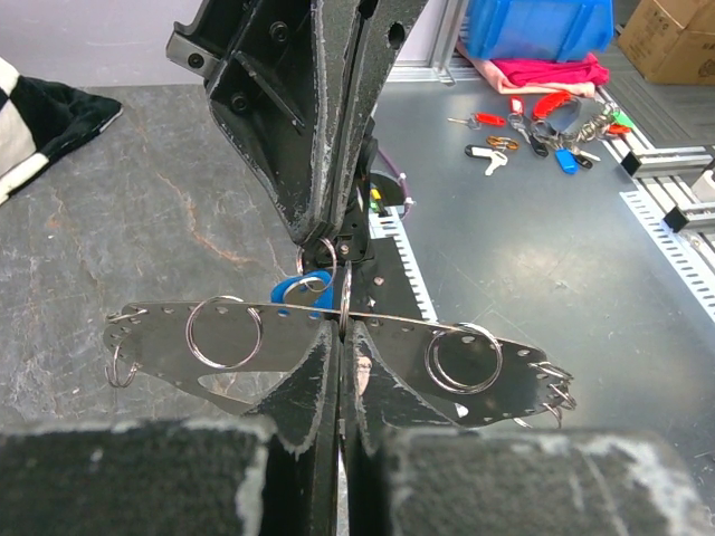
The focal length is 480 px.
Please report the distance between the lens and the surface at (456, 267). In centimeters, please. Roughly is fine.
Approximately 57 centimeters.
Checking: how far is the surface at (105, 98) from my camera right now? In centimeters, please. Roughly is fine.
Approximately 64 centimeters.
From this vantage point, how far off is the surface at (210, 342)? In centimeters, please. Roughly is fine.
Approximately 17 centimeters.
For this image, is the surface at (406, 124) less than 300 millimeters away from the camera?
No.
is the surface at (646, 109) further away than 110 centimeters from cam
Yes.
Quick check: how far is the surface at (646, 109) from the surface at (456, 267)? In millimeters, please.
Approximately 2372 millimeters.
